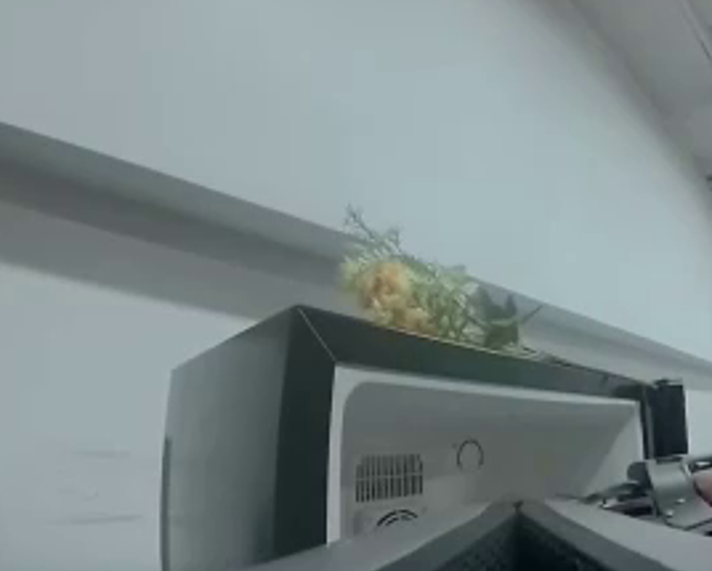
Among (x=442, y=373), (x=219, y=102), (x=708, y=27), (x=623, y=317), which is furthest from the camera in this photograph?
(x=708, y=27)

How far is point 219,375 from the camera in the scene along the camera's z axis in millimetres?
259

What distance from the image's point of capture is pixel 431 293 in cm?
31.5

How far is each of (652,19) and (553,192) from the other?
53.15 inches

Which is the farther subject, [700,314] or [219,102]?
[700,314]

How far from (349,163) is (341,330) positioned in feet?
2.214

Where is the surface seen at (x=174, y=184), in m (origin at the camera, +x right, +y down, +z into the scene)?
(-0.300, -0.160, 0.679)

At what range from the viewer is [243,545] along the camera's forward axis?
177mm

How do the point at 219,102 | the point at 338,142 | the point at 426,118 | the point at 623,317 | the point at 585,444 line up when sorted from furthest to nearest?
the point at 623,317 > the point at 426,118 > the point at 338,142 > the point at 219,102 > the point at 585,444

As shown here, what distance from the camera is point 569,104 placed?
1278mm

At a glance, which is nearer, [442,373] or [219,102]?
[442,373]

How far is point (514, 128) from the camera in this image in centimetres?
107.8

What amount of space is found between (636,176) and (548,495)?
1619 mm

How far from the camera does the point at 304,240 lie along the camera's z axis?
0.813 meters

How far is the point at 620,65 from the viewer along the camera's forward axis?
5.469 ft

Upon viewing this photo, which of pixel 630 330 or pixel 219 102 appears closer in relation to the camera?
pixel 219 102

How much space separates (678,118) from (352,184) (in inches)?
92.44

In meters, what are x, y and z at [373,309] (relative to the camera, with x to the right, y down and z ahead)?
(0.012, 0.017, 0.292)

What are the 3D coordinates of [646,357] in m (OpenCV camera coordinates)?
(1.212, 0.314, 1.379)

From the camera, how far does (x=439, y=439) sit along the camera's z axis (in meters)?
0.456

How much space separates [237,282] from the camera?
2.615 feet

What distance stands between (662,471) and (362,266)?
0.276 m

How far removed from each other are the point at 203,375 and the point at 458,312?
0.201 meters
